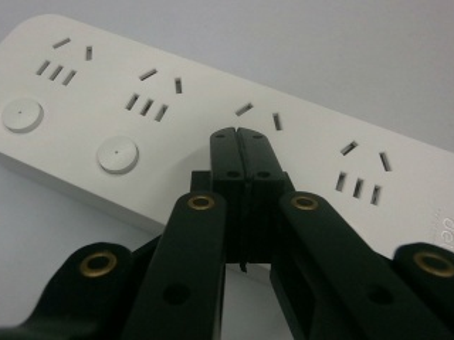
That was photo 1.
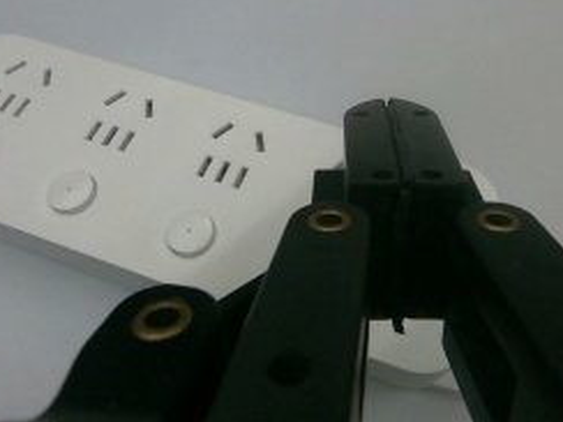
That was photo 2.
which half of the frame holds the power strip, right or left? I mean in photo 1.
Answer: Left.
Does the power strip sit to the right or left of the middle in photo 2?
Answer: Left.
